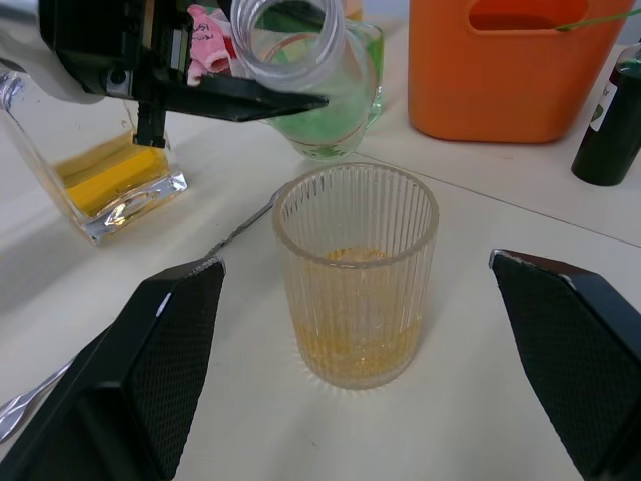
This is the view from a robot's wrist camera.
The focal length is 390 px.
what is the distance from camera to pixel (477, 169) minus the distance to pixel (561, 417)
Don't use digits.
two hundred sixty-one millimetres

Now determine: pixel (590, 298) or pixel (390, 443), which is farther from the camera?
pixel (390, 443)

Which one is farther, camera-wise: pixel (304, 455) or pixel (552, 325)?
pixel (304, 455)

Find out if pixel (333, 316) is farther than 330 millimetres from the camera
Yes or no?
no

